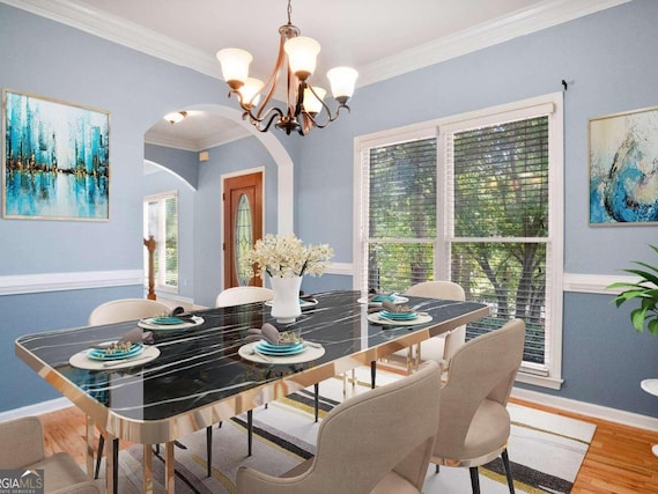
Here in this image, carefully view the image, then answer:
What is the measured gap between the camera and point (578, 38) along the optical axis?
2.71m

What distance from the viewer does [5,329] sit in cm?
271

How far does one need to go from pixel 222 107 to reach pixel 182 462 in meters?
3.00

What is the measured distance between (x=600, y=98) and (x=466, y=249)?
1.38 m

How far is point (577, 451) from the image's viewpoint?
223cm

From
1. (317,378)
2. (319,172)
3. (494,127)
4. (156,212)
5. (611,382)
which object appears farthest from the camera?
(156,212)

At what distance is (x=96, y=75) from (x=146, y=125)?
47 cm

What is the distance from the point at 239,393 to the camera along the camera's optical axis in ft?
3.23

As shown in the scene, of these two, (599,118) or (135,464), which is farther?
(599,118)

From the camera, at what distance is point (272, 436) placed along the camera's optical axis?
7.97 feet

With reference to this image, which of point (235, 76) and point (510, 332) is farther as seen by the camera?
point (235, 76)

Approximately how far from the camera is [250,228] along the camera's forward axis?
5.67 m

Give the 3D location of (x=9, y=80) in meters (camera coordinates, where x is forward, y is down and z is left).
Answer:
(2.69, -1.09, 2.08)

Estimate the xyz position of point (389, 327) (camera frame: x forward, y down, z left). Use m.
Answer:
(1.68, 0.34, -0.25)

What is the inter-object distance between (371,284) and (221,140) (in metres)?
3.51

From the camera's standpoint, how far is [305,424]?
8.51ft

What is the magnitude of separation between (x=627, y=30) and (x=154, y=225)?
24.9ft

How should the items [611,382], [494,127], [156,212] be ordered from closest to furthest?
[611,382] → [494,127] → [156,212]

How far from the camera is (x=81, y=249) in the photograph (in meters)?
3.03

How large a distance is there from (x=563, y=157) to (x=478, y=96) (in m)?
0.85

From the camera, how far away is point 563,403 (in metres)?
2.79

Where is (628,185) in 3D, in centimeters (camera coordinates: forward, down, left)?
(250, -39, -190)

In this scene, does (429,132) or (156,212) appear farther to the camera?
(156,212)
